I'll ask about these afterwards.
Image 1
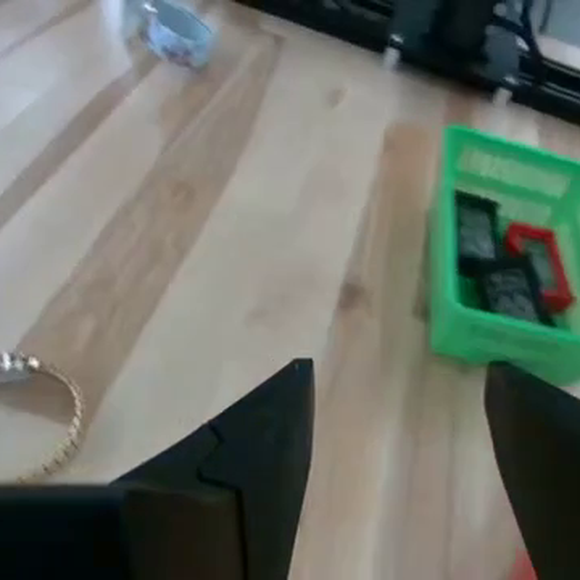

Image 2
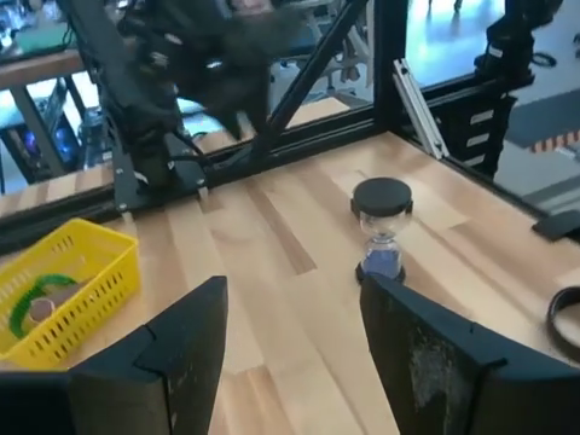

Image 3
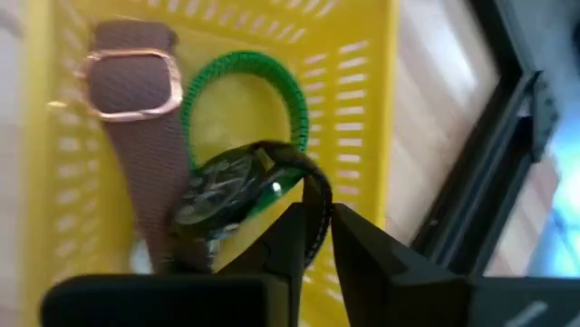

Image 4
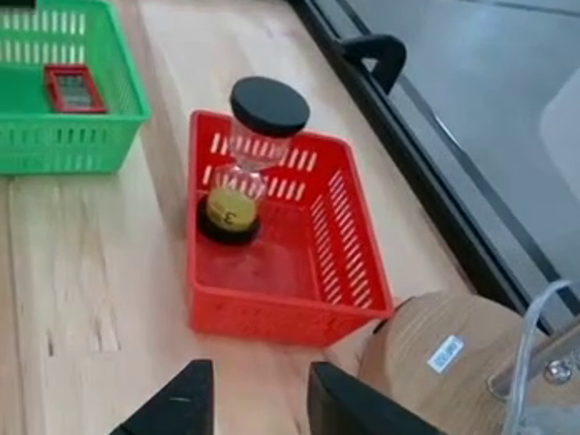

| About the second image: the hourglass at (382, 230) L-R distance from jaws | 90 millimetres right |
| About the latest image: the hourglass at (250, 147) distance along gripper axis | 234 millimetres |
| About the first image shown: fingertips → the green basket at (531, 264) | 226 millimetres |
